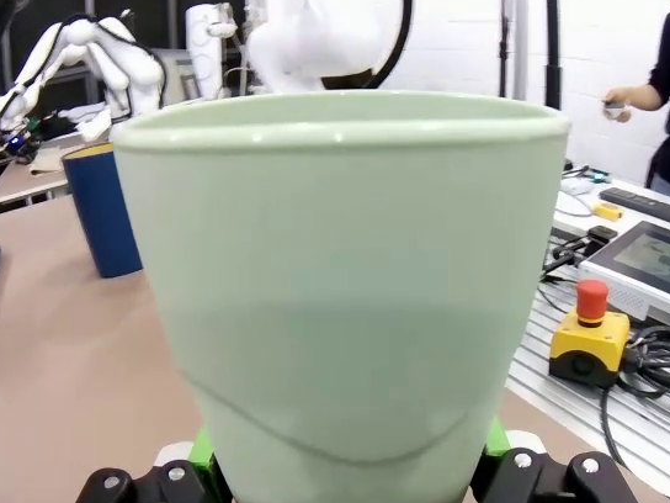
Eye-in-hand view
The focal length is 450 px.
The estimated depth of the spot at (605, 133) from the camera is 1987 mm.
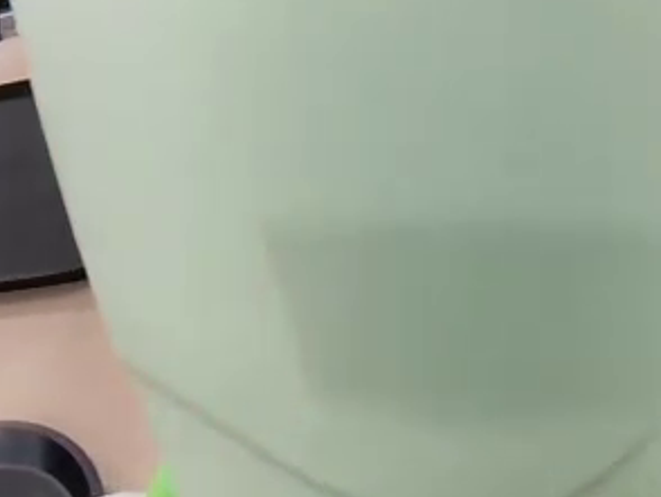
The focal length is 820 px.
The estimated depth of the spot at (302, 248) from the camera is 61 mm.
